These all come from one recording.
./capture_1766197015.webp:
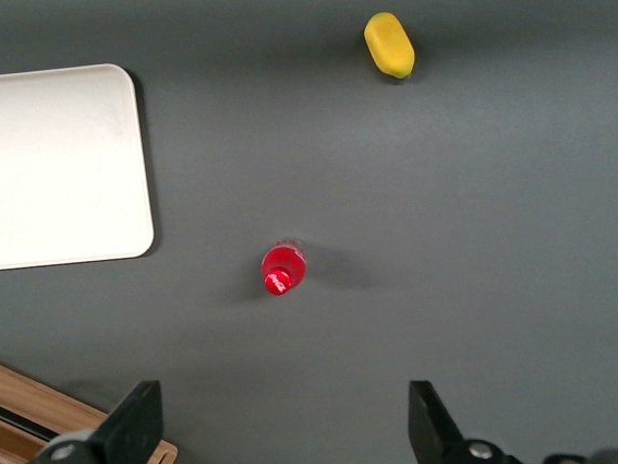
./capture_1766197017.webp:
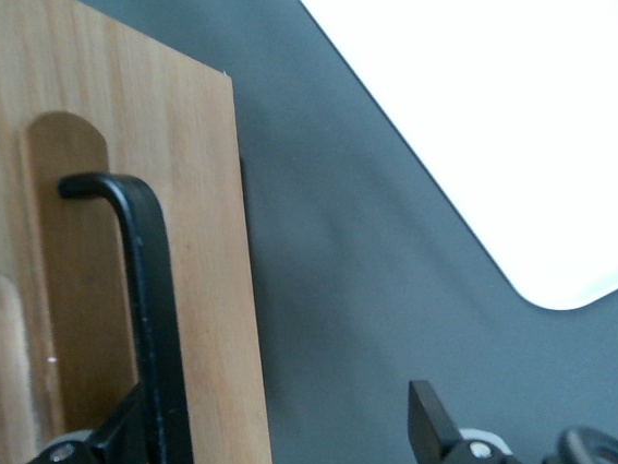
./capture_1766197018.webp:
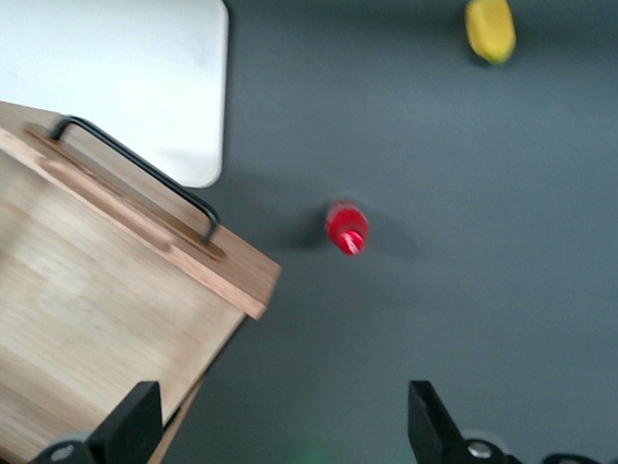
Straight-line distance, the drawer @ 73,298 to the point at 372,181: 16.5 inches.
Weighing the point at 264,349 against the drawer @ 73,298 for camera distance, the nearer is the drawer @ 73,298.
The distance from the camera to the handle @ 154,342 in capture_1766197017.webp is 4.5 inches.
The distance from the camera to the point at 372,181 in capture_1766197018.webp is 24.7 inches.
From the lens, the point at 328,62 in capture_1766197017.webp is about 15.0 inches away.
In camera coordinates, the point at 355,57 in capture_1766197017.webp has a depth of 14.5 inches.
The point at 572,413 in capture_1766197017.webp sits 12.5 inches from the camera.
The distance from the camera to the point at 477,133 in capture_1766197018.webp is 24.0 inches.
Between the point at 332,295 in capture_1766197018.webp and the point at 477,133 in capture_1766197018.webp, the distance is 12.7 inches.
